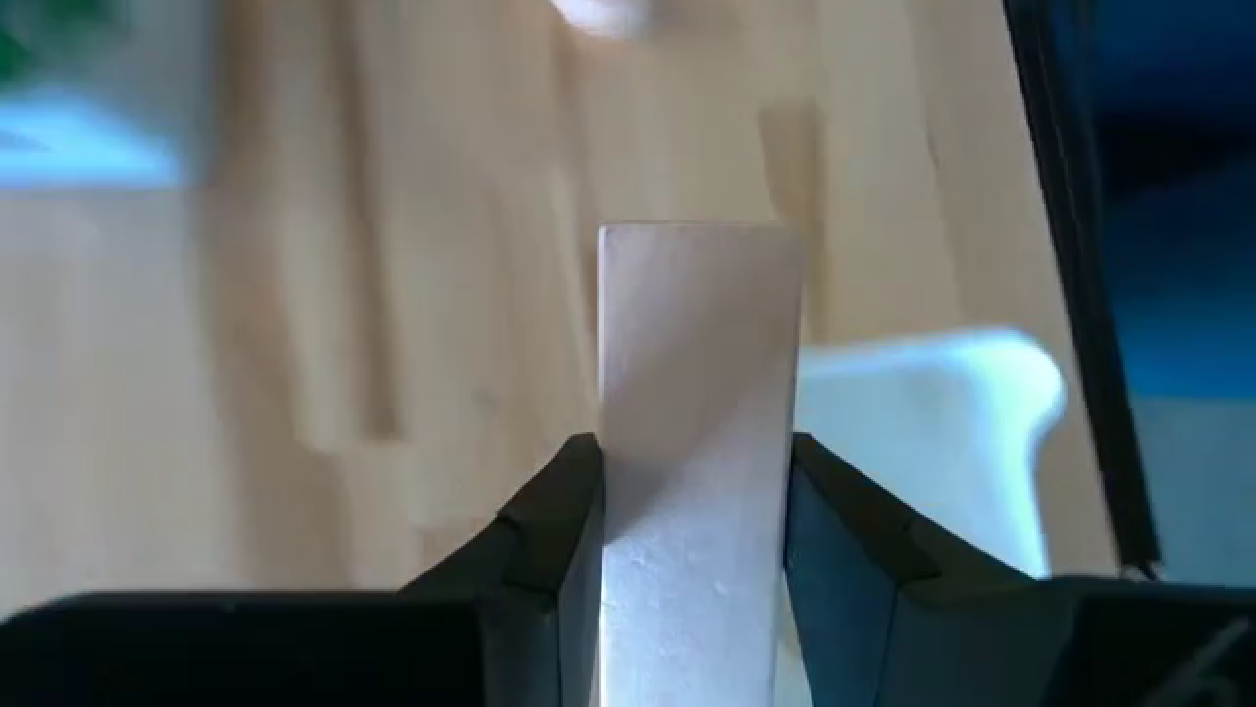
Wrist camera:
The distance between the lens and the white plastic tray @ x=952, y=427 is 294 mm.
